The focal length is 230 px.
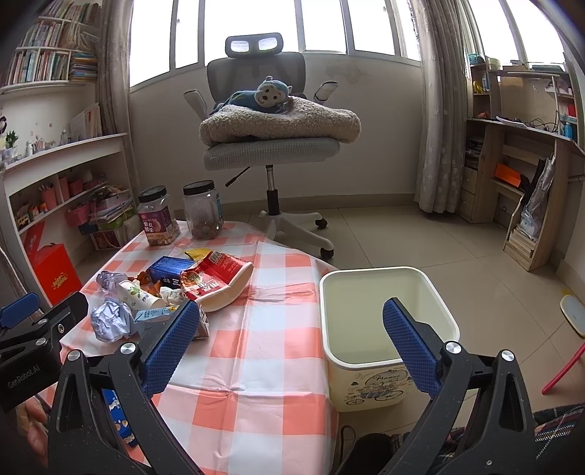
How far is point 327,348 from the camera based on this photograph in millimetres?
286

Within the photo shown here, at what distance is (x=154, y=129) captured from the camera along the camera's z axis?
121.1cm

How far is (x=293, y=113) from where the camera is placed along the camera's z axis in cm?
67.9

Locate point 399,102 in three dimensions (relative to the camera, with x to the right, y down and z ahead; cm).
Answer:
(73.0, -93.0, 120.4)

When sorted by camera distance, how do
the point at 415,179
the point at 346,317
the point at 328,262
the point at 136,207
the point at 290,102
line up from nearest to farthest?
the point at 346,317 < the point at 290,102 < the point at 328,262 < the point at 136,207 < the point at 415,179

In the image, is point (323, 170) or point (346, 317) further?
point (323, 170)

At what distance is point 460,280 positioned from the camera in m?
0.745

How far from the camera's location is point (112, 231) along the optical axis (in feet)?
3.755

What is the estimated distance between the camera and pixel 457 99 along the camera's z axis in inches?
35.69

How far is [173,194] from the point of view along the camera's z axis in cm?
143.2

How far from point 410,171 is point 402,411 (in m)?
1.502

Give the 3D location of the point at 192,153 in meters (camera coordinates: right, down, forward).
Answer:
(-0.668, -0.571, 1.322)

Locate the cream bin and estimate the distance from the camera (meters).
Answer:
[357,323], 0.483 meters

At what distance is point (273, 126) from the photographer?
0.642m

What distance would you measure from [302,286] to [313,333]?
4.58 inches

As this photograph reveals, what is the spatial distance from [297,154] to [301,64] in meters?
0.679

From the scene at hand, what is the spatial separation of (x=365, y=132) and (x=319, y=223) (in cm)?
70.2

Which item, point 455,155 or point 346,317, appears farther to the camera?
point 455,155
